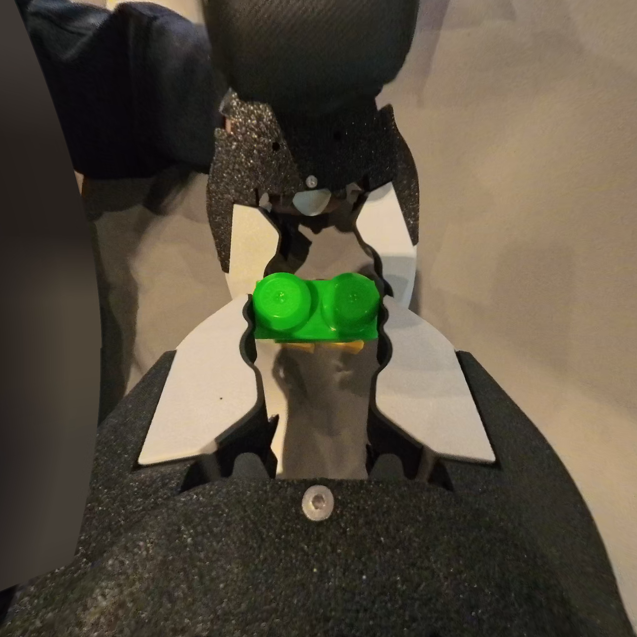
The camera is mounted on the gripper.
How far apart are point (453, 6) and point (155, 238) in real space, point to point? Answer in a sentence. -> The real-world distance between point (453, 6) and point (155, 238) is approximately 372 mm.
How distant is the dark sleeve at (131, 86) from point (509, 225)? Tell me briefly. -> Straight-line distance, point (509, 225) to the dark sleeve at (131, 86): 304 mm.
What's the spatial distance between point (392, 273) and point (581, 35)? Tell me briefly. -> Between point (392, 273) and point (581, 35), the distance is 328 mm.
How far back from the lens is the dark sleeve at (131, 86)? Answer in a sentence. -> From the lens, the dark sleeve at (131, 86) is about 192 mm away.
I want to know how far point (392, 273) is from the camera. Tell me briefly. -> The photo places point (392, 273) at a depth of 168 mm.
